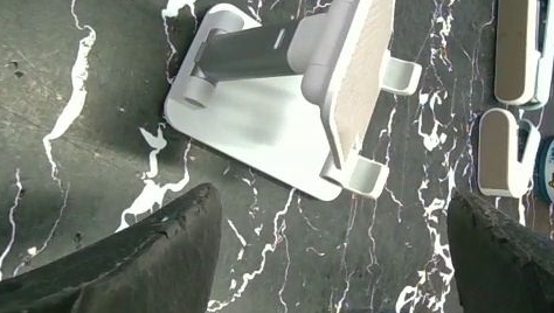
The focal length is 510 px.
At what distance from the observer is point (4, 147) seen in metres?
0.203

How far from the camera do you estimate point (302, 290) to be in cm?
28.2

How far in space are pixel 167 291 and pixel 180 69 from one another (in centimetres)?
14.6

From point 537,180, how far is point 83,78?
0.373 metres

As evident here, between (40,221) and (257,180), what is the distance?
0.326 feet

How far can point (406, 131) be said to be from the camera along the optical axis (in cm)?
32.6

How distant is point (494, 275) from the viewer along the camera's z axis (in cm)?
9.6

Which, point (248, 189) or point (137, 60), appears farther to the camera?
point (248, 189)

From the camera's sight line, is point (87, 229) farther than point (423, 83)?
No

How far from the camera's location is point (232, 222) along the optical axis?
257mm

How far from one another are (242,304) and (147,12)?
148mm

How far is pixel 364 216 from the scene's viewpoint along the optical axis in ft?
1.007

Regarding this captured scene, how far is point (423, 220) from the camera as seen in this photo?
33.7 cm

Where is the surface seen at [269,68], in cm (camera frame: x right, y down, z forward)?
(-0.2, -3.2, 18.6)

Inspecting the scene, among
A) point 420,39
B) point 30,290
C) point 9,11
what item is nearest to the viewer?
point 30,290

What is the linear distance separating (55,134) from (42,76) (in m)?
0.023

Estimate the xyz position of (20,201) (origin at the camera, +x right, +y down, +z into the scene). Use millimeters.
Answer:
(-97, 17, 207)

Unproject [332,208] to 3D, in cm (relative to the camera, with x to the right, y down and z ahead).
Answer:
(3.3, 3.0, 29.2)

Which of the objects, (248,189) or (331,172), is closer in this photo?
(331,172)

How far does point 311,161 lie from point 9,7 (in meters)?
0.153

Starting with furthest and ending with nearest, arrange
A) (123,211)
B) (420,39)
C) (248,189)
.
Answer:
(420,39)
(248,189)
(123,211)

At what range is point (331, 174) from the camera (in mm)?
215

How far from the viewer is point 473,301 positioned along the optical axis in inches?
4.40
